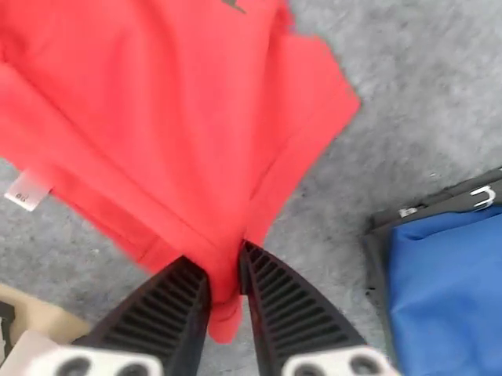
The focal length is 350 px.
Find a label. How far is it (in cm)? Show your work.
Pixel: (20, 190)
Edges: (20, 205), (36, 178)
Span in pixels = √((36 − 20)² + (205 − 178)²) = 31 px
Real span ≈ 1.7 cm
Distance = focal length × real span / span in pixels = 350 × 1.7 / 31 = 19.2 cm
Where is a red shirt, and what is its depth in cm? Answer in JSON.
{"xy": [157, 117], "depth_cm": 16.2}
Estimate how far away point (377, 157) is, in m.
0.220
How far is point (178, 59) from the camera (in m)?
0.167
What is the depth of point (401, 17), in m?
0.202
